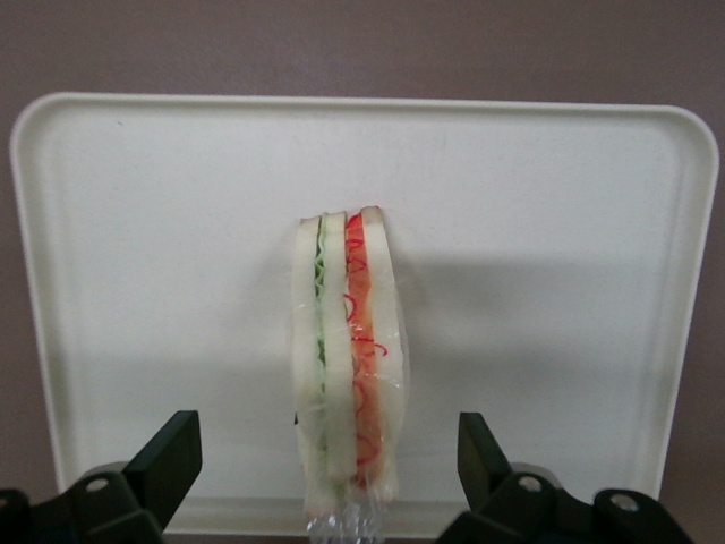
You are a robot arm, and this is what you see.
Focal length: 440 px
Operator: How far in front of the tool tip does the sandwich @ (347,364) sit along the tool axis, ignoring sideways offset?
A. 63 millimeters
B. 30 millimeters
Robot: B.
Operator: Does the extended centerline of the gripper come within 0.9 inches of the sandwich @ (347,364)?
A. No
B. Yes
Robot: B.
